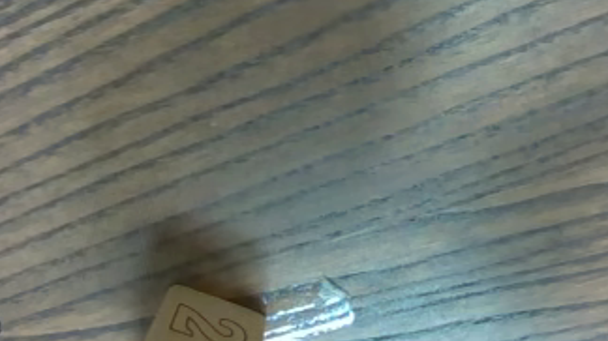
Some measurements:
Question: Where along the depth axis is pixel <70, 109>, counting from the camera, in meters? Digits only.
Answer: 0.16

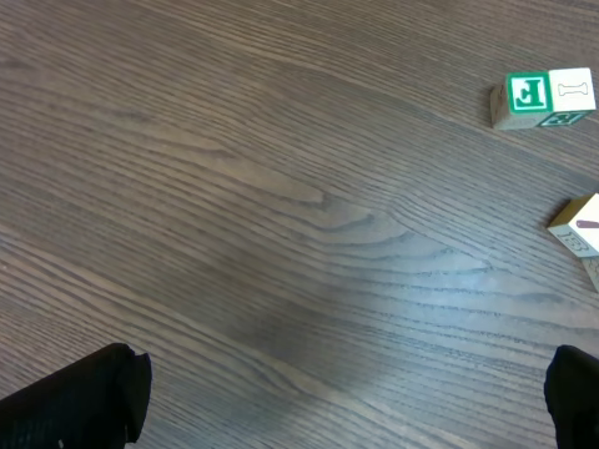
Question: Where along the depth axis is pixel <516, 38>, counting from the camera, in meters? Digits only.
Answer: 0.30

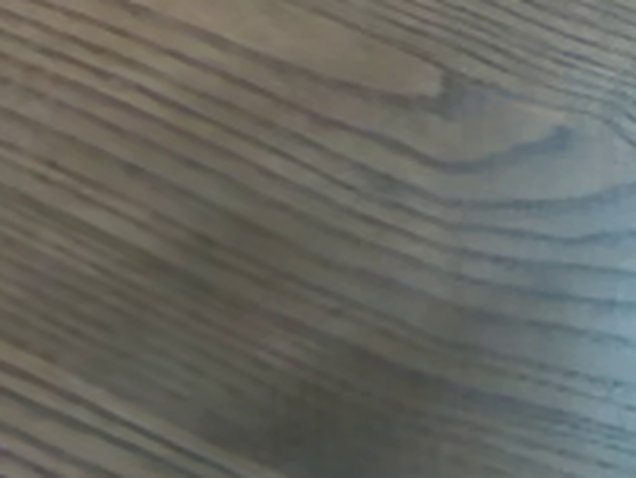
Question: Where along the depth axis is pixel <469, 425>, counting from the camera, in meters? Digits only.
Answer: 0.29

